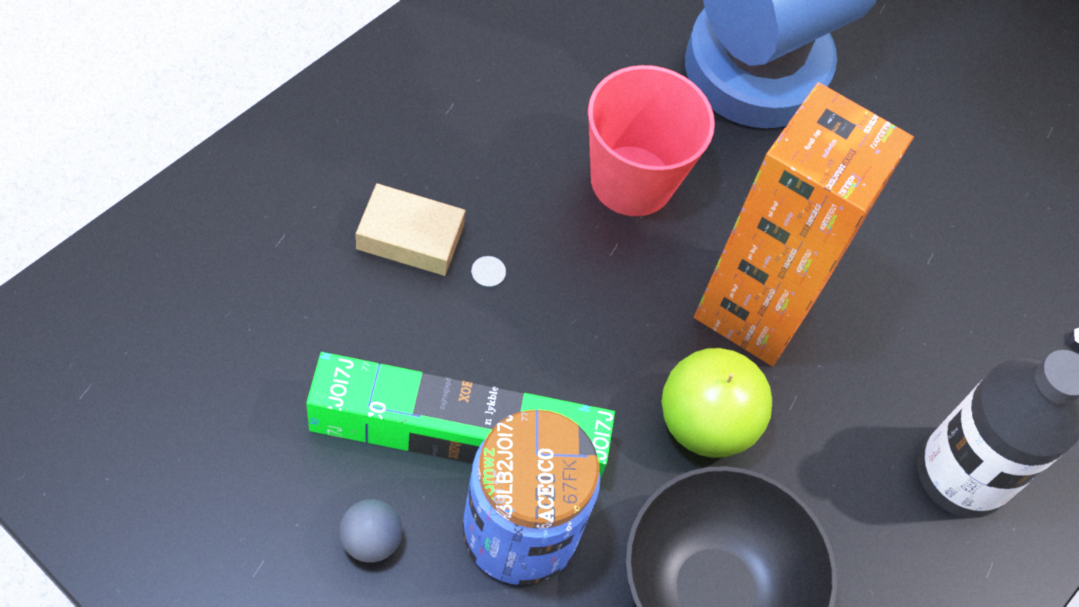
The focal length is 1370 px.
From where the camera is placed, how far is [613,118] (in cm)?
102.6

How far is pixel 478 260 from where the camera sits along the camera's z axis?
1.00 m

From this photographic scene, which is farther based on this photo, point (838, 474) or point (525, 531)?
point (838, 474)

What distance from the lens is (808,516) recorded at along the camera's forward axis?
2.898 ft

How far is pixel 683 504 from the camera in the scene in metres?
0.90

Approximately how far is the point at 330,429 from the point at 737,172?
0.38 metres

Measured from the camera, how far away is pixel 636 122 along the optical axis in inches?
40.89

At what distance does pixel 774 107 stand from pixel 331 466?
1.434ft

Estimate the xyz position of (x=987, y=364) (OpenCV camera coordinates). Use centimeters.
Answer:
(32.9, 4.5, 100.7)

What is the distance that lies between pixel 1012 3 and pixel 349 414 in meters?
0.69

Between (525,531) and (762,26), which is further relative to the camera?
(762,26)

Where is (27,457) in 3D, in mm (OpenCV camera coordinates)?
(-334, 101, 895)

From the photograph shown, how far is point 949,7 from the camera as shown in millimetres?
1169

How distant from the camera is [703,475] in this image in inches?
35.08

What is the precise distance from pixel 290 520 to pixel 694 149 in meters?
0.39

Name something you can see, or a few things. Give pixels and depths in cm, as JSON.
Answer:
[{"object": "ball", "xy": [371, 531], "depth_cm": 85.7}, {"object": "jar", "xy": [530, 496], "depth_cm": 79.2}]

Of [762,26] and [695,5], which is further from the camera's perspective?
[695,5]

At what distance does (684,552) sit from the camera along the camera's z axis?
0.91 metres
